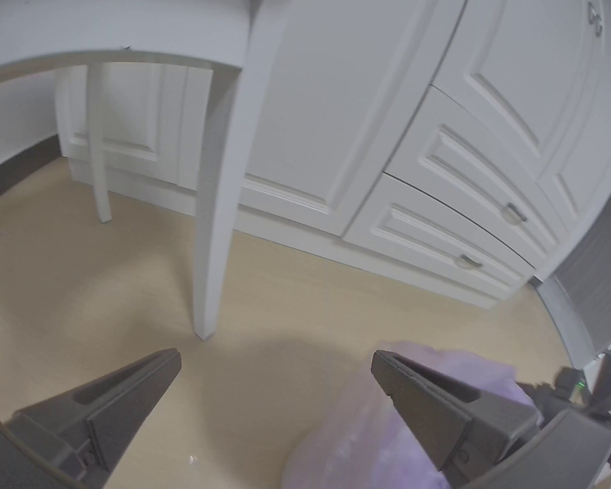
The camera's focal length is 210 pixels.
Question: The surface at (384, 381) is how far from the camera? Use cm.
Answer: 8.4

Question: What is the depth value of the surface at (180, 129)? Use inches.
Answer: 13.4

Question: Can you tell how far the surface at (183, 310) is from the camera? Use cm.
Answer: 31.6

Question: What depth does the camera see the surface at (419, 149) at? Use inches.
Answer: 14.4

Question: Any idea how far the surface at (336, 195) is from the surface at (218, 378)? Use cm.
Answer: 39.7

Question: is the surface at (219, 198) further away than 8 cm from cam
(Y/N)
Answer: Y.

